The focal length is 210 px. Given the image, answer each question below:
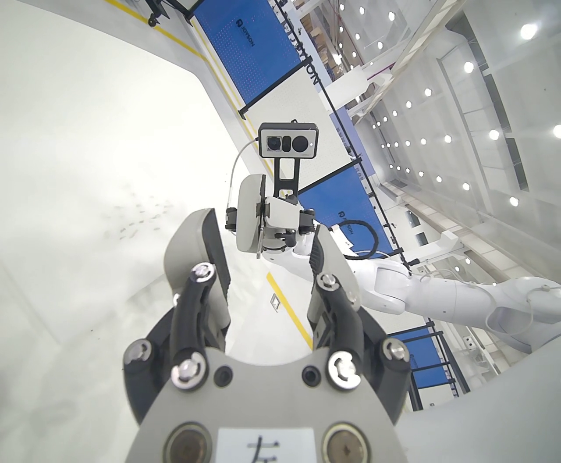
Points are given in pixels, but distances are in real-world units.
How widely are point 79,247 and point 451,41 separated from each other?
786.3cm

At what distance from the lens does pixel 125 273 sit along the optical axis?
0.24 m

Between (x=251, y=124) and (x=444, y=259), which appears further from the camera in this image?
(x=444, y=259)

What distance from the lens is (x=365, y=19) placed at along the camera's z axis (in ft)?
18.59

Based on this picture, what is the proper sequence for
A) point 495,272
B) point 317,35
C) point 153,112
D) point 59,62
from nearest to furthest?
point 59,62
point 153,112
point 495,272
point 317,35

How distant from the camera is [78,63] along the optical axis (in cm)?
28.1

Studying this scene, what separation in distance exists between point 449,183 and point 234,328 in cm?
785.6

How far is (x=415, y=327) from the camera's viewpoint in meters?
3.78

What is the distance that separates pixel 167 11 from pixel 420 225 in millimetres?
7423

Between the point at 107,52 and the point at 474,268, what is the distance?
287.94 inches

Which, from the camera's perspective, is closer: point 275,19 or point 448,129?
point 275,19

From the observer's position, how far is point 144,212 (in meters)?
0.29

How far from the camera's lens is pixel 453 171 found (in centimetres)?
567.0

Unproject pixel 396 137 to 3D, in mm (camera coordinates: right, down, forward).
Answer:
(4019, -3066, 6644)

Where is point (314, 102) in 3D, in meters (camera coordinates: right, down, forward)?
(0.558, -1.724, 2.745)

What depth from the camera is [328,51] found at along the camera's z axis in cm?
612.3

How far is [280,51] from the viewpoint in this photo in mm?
2615
